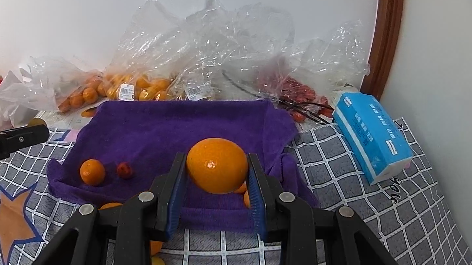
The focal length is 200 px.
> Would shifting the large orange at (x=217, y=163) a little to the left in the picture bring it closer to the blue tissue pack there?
no
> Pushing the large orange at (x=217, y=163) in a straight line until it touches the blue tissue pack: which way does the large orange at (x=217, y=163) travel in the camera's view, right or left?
right
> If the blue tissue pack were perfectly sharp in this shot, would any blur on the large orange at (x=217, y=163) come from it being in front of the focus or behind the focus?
in front of the focus
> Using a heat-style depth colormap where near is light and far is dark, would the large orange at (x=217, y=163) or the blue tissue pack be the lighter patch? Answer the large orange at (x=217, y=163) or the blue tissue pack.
the large orange
